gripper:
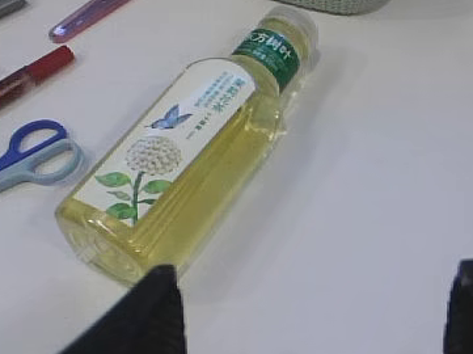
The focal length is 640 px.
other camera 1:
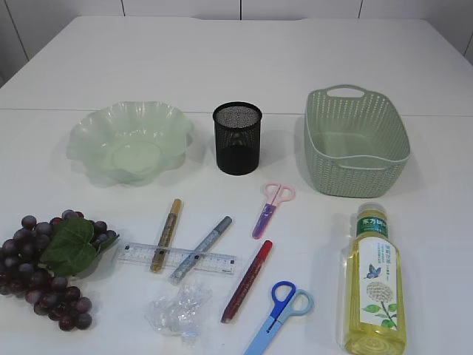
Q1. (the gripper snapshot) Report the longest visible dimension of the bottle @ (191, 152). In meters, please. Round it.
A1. 0.20 m

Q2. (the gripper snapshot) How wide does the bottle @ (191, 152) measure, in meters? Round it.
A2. 0.07 m

